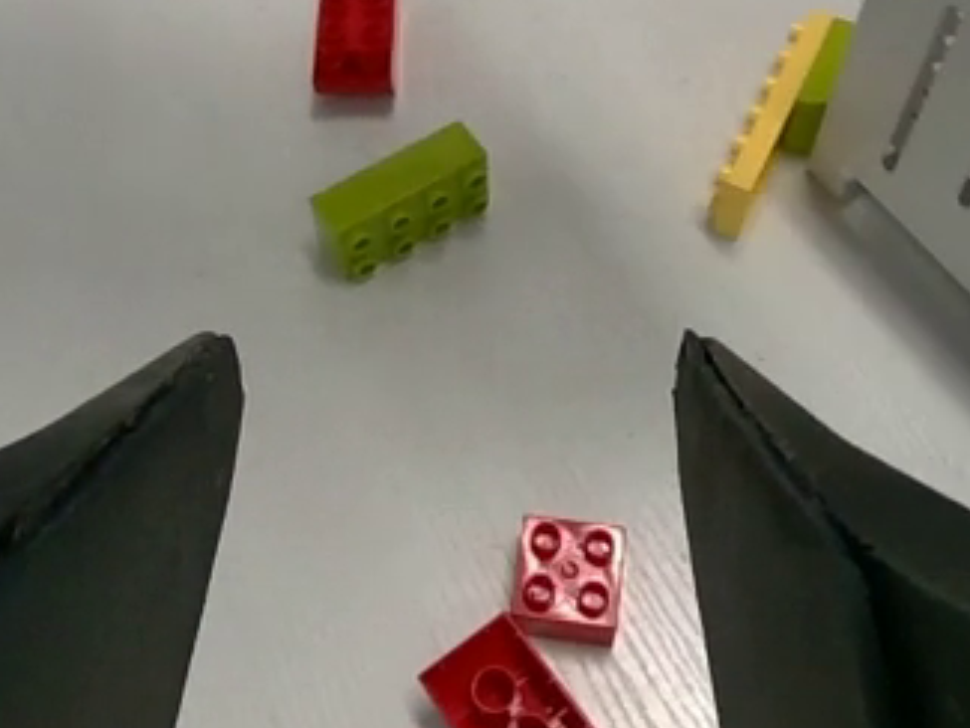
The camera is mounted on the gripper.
### In three-dimensional space, how far apart are the long yellow lego at pixel <738, 180> and the lime brick at pixel <395, 204>?
around 122 millimeters

### Any idea how wide the lime brick at pixel <395, 204> is?
around 35 millimeters

### From the image, estimate how long the lime brick at pixel <395, 204> really is.
around 65 millimeters

